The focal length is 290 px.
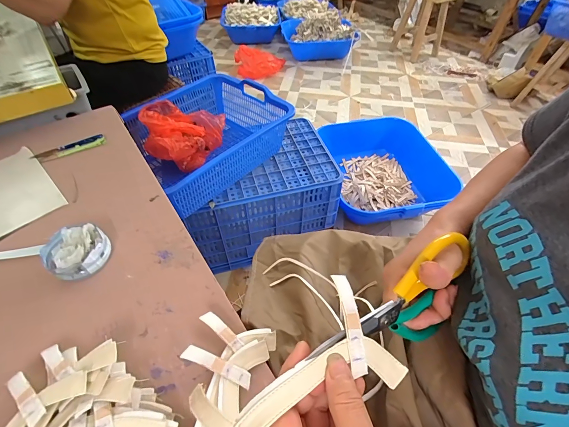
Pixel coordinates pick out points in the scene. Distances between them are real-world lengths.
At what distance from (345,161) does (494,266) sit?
132.0 cm

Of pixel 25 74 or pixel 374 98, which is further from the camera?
pixel 374 98

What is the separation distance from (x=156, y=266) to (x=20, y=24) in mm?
734

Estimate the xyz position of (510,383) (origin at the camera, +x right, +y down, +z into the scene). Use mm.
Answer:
(145, 108, 187)

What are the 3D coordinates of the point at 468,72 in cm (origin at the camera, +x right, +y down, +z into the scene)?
(140.0, -107.8, 223.1)

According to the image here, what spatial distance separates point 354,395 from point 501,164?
330 mm

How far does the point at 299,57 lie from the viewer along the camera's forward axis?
7.805 ft

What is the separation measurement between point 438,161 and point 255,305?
1335mm

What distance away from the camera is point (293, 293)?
43.7 cm

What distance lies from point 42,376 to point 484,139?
2.08 metres

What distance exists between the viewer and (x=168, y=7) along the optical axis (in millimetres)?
1467

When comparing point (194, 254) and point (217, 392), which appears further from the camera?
point (194, 254)

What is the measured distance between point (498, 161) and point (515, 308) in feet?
0.76

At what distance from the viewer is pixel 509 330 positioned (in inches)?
8.08

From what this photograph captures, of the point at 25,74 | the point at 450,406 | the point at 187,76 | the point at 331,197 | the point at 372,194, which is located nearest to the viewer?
the point at 450,406

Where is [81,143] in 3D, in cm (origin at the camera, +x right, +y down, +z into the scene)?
(-36.9, -12.7, 53.1)

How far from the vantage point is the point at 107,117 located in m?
0.62

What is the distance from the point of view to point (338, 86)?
2132 millimetres

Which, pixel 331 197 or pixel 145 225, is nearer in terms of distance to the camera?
pixel 145 225

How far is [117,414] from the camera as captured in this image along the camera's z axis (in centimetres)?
24.6

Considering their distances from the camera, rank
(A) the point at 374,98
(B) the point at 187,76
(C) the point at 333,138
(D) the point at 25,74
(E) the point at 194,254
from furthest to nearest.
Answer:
(A) the point at 374,98
(B) the point at 187,76
(C) the point at 333,138
(D) the point at 25,74
(E) the point at 194,254

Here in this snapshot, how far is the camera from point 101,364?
27.1cm

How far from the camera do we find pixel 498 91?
195.9cm
